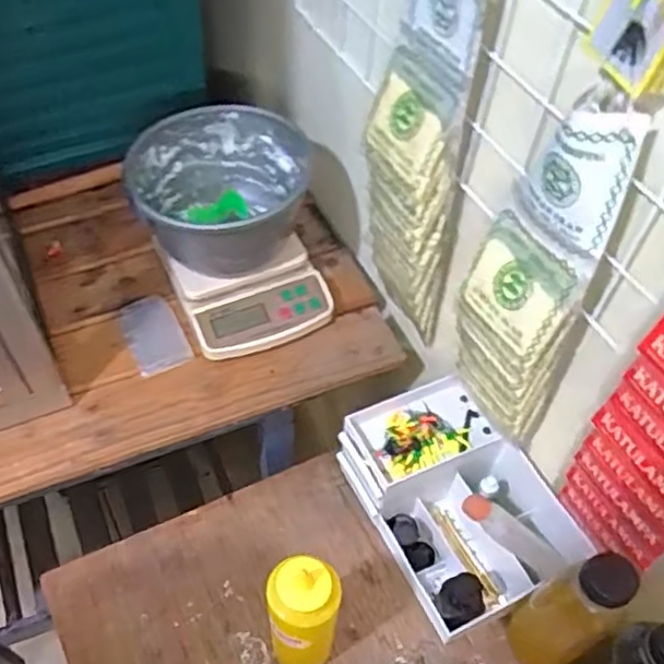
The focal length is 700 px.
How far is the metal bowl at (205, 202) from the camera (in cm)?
76.6
